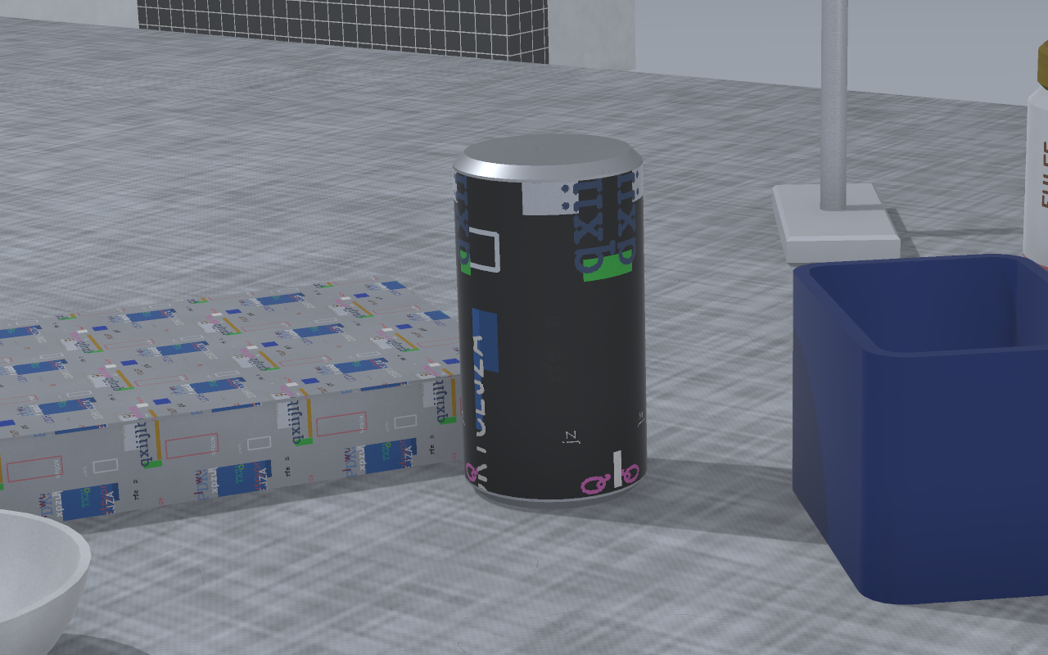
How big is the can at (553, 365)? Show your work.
Real size: about 13.2 cm
Edges: (546, 134), (558, 508)
Size in pixels = sqrt((558 - 546)^2 + (508 - 134)^2) = 374 px
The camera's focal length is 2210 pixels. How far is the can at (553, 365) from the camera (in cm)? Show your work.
Depth = focal length * real size / size in pixels = 2210 * 13.2 / 374 = 78.0 cm
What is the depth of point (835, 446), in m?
0.714
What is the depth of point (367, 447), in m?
0.812
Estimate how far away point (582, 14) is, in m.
5.925
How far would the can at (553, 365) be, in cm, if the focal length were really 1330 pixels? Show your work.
Depth = focal length * real size / size in pixels = 1330 * 13.2 / 374 = 46.9 cm
